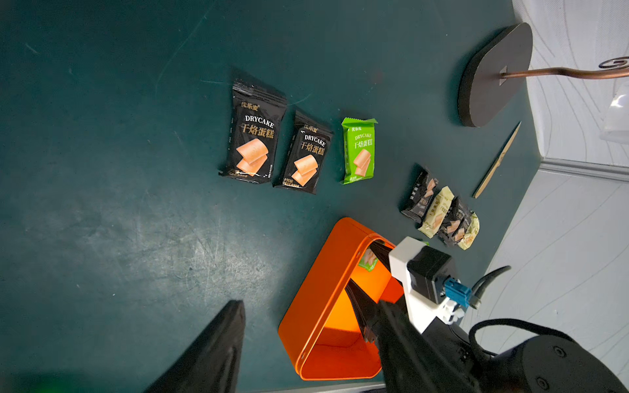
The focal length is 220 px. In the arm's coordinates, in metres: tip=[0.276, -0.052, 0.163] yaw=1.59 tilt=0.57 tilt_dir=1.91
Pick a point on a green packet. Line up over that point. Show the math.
Green packet: at (359, 130)
Where the gripper would land: (231, 205)
Offset right in the image ≈ 0.149 m
Offset up in the image ≈ 0.063 m
Image right, in the arm's axes = (cos(yaw), sin(yaw)) = (cos(1.59), sin(1.59)) = (-0.019, 1.000)
Image up, in the arm's axes = (-sin(yaw), cos(yaw)) = (-1.000, -0.019)
Move = offset right × image right + offset up × image up = 0.149 × (-0.019, 1.000) + 0.063 × (-1.000, -0.019) = (-0.066, 0.148) m
Goal = tip + move = (0.276, -0.052) + (-0.066, 0.148) = (0.210, 0.096) m
Length of the move = √((-0.066)² + 0.148²) = 0.162 m
Lined up before the move (within 0.02 m)? 0.162 ≥ 0.02, so no
